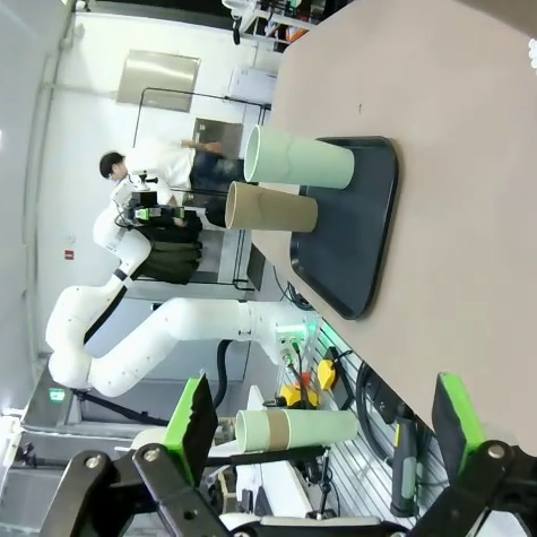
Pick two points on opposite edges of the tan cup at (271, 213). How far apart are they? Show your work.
Real size ≈ 7.0 cm
Edge pixels: (270, 229), (273, 190)
Size in the image = √((273 − 270)² + (229 − 190)²) = 39 px
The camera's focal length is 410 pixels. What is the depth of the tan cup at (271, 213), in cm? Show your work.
Depth = focal length × real size / size in the image = 410 × 7.0 / 39 = 73.6 cm
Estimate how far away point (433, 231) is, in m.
0.443
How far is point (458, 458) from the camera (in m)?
0.104
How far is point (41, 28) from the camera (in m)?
2.780
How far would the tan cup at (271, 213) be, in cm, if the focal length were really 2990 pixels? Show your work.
Depth = focal length × real size / size in the image = 2990 × 7.0 / 39 = 536.7 cm
